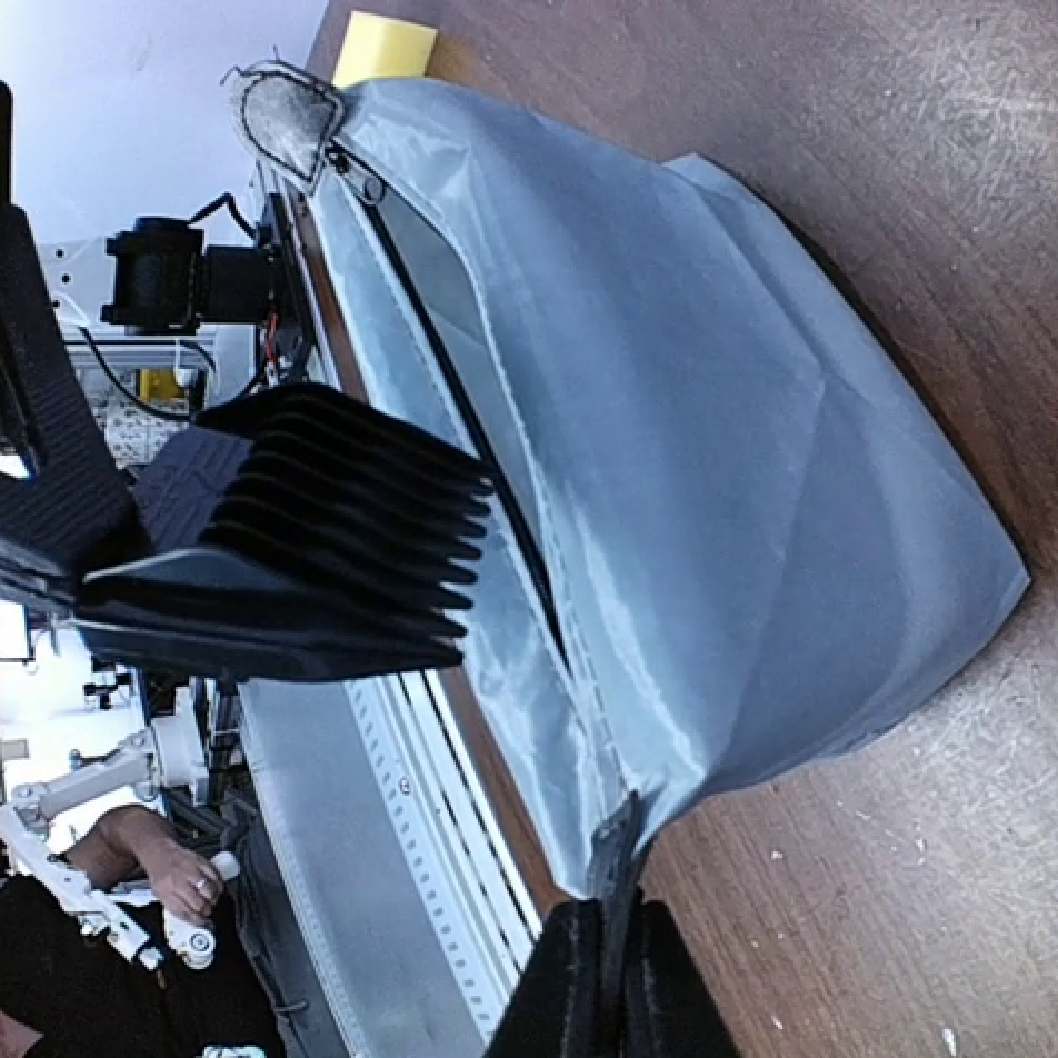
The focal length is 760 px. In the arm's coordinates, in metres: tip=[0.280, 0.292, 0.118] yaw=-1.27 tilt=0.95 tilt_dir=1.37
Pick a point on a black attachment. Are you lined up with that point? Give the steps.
Black attachment: pixel (310, 559)
Spot straight below the gripper: (957, 750)
Error right in the picture ≈ -0.022 m
Error up in the picture ≈ 0.052 m
Picture right, in the arm's axes = (cos(yaw), sin(yaw)) = (cos(-1.27), sin(-1.27)) = (0.296, -0.955)
Picture up, in the arm's axes = (-sin(yaw), cos(yaw)) = (0.955, 0.296)
Move = error right * picture right + error up * picture up = -0.022 * (0.296, -0.955) + 0.052 * (0.955, 0.296) = (0.043, 0.036) m
New position = tip + move = (0.280, 0.292) + (0.043, 0.036) = (0.323, 0.328) m
Length of the move = sqrt(0.043^2 + 0.036^2) = 0.056 m
Lined up (within 0.02 m)? 0.056 >= 0.02, so no
